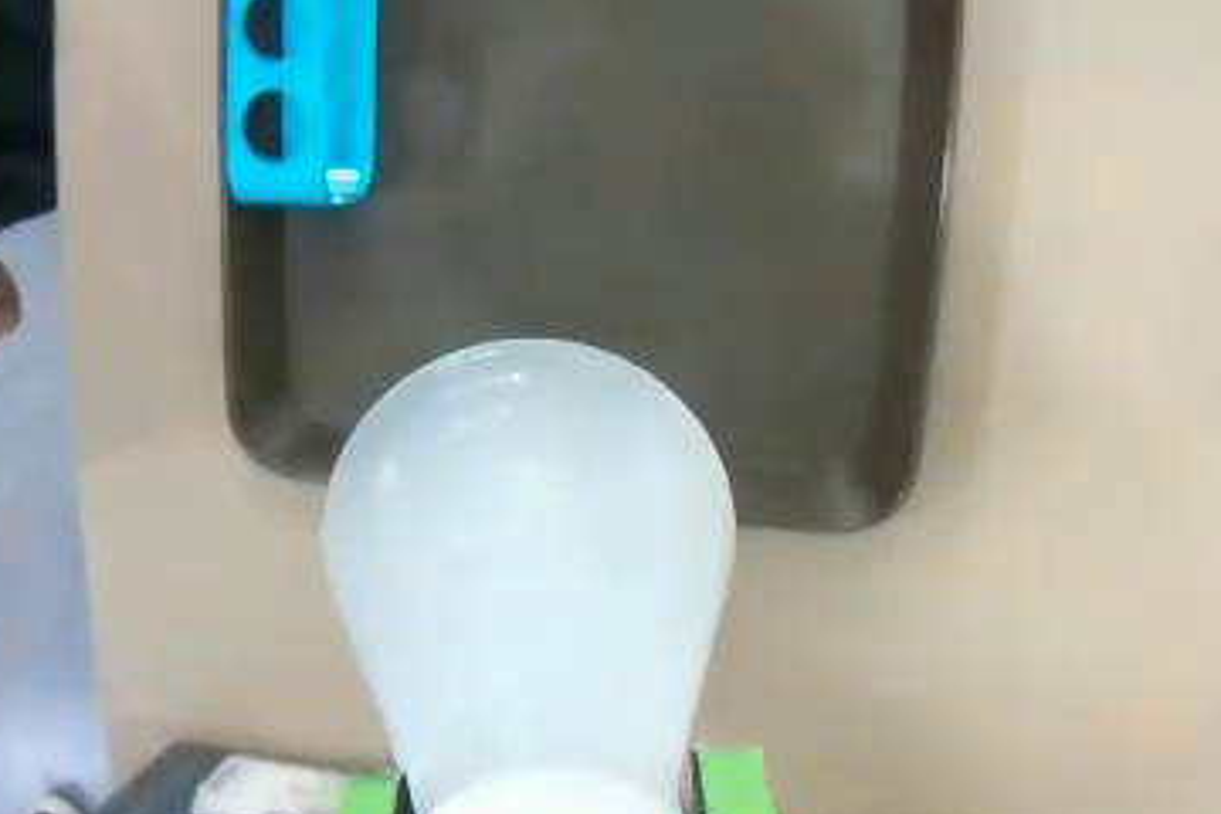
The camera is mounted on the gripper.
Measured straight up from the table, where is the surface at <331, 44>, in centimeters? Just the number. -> 4.9
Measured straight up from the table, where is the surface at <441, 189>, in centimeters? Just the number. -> 0.0
